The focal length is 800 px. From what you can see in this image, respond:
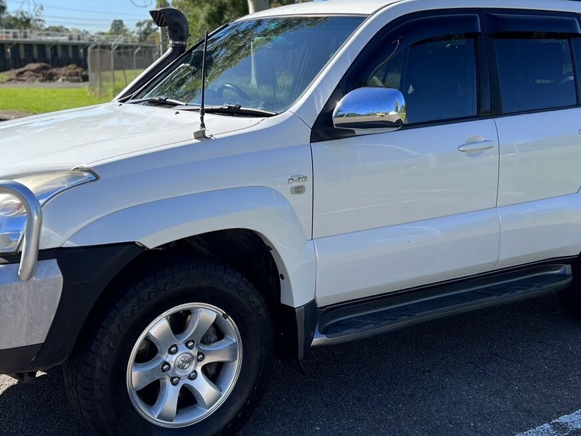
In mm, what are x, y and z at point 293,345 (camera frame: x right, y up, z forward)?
(17, -600, 3780)

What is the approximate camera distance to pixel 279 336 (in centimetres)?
386

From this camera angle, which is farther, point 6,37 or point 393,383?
point 6,37

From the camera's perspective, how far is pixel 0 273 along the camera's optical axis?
3.02m

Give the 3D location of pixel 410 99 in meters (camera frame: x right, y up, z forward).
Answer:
(0.62, 0.61, 4.11)

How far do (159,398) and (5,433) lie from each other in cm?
86

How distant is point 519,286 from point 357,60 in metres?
1.62

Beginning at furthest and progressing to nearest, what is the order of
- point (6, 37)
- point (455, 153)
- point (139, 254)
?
1. point (6, 37)
2. point (455, 153)
3. point (139, 254)

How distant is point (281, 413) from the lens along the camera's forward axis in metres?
3.96

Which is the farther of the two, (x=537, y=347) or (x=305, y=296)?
(x=537, y=347)

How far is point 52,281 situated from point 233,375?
0.95 meters

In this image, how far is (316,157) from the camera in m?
3.68

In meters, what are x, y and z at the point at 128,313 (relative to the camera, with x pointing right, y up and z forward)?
(-0.65, -0.38, 3.22)

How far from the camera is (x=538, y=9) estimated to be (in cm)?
474

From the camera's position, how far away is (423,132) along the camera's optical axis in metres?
4.05

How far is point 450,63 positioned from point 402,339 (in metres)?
1.71

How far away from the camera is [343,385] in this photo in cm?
427

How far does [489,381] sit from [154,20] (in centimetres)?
300

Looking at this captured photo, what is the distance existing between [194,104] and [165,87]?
22.3 inches

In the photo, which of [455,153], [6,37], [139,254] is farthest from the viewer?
[6,37]

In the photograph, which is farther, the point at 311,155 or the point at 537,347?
the point at 537,347

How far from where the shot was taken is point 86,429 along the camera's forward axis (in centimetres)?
340

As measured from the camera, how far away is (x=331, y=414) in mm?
3940
